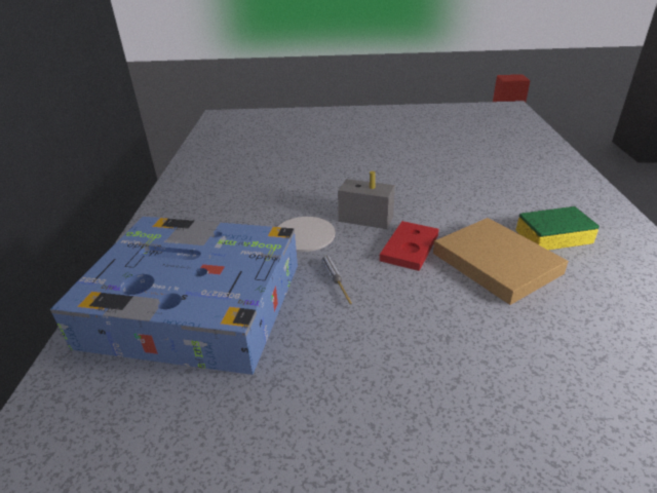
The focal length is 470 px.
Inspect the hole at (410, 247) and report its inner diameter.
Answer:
0.026 m.
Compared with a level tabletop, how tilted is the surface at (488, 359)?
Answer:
0°.
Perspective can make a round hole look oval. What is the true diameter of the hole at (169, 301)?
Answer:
0.026 m.
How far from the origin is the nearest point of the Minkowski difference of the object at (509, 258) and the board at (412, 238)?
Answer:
0.005 m.
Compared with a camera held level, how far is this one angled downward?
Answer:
34°.
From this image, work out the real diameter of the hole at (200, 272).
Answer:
0.017 m.
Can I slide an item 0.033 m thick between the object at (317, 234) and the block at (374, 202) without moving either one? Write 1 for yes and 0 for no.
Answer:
0
